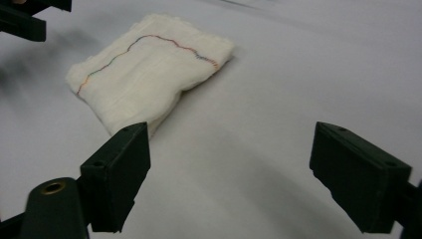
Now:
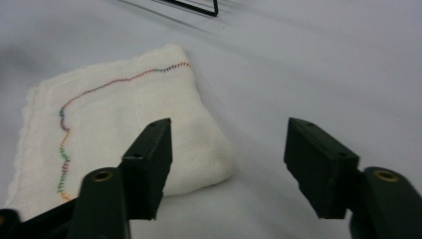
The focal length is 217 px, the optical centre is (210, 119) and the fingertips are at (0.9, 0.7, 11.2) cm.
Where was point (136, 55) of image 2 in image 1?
[203, 32]
